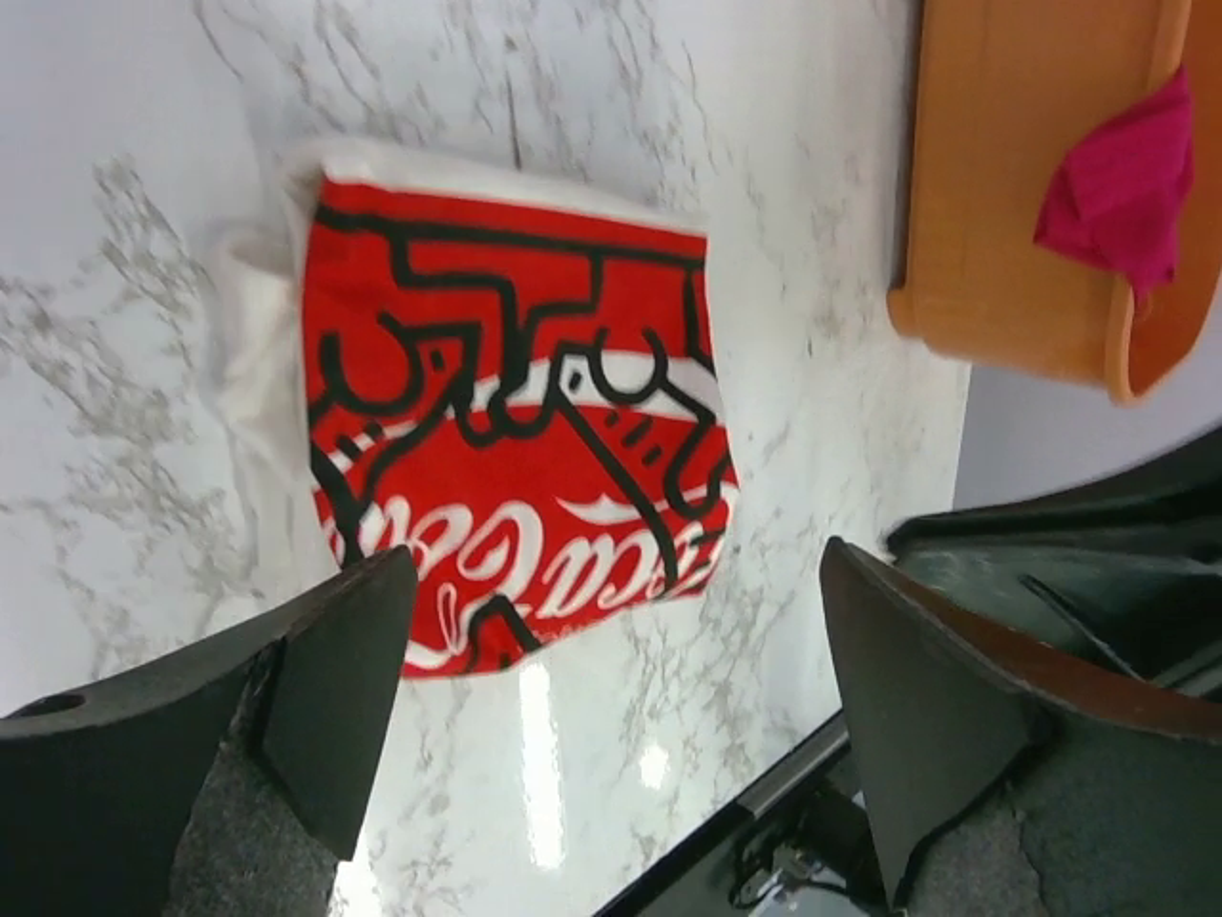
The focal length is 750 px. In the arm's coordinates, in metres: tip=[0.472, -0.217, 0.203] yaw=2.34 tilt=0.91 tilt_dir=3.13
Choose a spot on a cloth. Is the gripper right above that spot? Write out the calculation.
Cloth: at (478, 386)
Where the gripper would land: (317, 423)
Gap right in the image ≈ 0.061 m
Gap up in the image ≈ 0.005 m
Image right, in the arm's axes = (cos(yaw), sin(yaw)) = (cos(2.34), sin(2.34)) = (-0.696, 0.718)
Image up, in the arm's axes = (-sin(yaw), cos(yaw)) = (-0.718, -0.696)
Move = gap right * image right + gap up * image up = 0.061 * (-0.696, 0.718) + 0.005 * (-0.718, -0.696) = (-0.046, 0.040) m
Target = tip + move = (0.472, -0.217) + (-0.046, 0.040) = (0.426, -0.177) m
Length of the move = sqrt((-0.046)^2 + 0.040^2) = 0.061 m
Lined up (within 0.02 m)? 0.061 >= 0.02, so no
